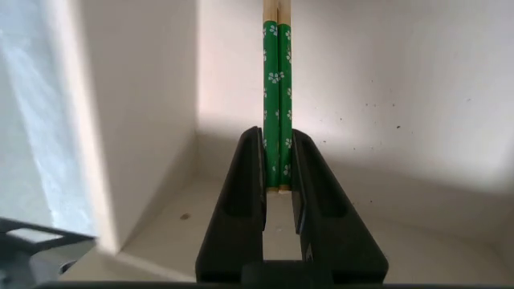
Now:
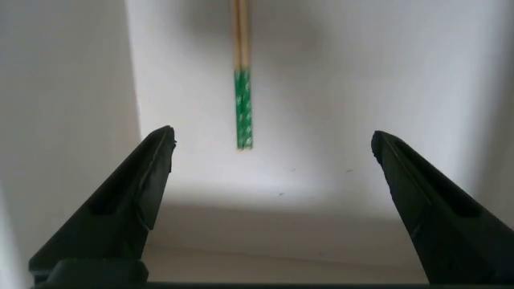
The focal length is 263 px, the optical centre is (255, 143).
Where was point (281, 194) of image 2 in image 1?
[323, 138]
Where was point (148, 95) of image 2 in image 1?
[205, 21]
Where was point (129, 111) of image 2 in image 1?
[186, 34]
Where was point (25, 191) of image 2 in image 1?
[99, 92]
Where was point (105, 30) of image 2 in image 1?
out of view
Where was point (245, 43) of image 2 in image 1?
out of view
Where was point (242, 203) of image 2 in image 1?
hidden
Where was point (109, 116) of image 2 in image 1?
[169, 36]
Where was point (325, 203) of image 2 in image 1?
[366, 153]
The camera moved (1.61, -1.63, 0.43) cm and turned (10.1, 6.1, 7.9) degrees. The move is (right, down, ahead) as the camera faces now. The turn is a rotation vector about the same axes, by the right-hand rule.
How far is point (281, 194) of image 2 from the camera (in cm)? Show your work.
Match in image 1: (323, 138)
Lens distortion: small
Without the rotation = (323, 138) rotated by (-10.1, -6.1, -7.9) degrees = (296, 177)
Parallax in y = 177 - 194 = -17 px
Pixels from centre = 177 - 143 = 34 px
Depth = (focal length · move down - pixels from centre · move ahead) / parallax = (263 · (-1.63) - 34 · 0.43) / (-17) = (-428.69 - 14.62) / (-17) = -443.31 / (-17) = 26.1 cm
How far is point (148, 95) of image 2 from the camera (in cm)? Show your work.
Match in image 1: (205, 21)
Lens distortion: small
Without the rotation = (205, 21) rotated by (-10.1, -6.1, -7.9) degrees = (166, 80)
Parallax in x = 166 - 148 = 18 px
Pixels from centre = 166 - 255 = -89 px
Depth = (focal length · move right - pixels from centre · move ahead) / parallax = (263 · 1.61 - (-89) · 0.43) / 18 = (423.43 - (-38.27)) / 18 = 461.7 / 18 = 25.6 cm
